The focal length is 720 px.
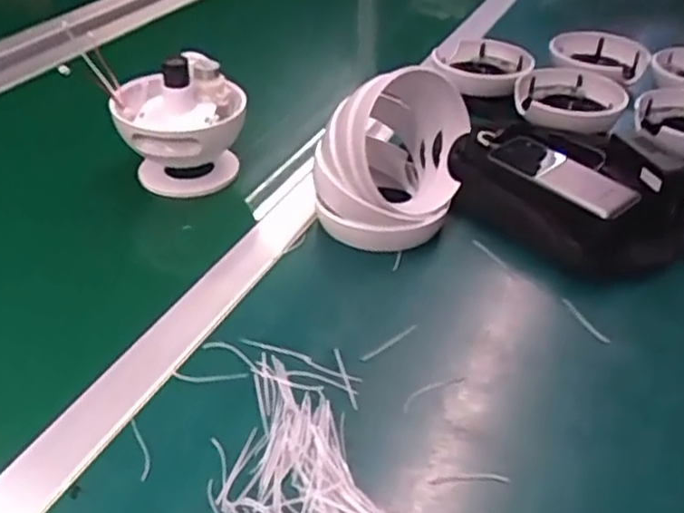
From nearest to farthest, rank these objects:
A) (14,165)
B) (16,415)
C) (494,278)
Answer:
(494,278)
(14,165)
(16,415)

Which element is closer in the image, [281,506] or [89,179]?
[281,506]

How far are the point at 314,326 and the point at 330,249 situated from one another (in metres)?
0.103

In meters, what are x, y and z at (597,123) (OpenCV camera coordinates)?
(0.268, -0.139, 0.742)

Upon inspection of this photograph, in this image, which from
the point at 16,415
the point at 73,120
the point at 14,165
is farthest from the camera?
the point at 16,415

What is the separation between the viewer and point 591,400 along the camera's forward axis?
0.465m

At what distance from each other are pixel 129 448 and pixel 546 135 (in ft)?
1.639

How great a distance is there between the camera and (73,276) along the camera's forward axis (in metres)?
0.817

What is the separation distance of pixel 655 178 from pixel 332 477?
0.369m

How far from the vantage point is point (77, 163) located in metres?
0.717

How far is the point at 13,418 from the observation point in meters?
0.948

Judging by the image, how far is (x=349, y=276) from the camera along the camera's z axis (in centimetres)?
56.5

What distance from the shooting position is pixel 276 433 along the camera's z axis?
434 millimetres

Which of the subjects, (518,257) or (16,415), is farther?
(16,415)

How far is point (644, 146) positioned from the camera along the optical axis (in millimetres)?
609

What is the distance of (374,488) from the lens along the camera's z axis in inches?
16.18

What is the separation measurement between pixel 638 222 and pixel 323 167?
262 mm

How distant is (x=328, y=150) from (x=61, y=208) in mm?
345

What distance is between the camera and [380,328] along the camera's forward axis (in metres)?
0.512

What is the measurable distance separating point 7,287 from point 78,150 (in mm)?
256

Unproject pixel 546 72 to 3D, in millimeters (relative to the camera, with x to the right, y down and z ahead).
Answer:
(235, -211, 816)

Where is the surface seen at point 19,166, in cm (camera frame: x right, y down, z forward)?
(-33.3, -9.3, 75.7)
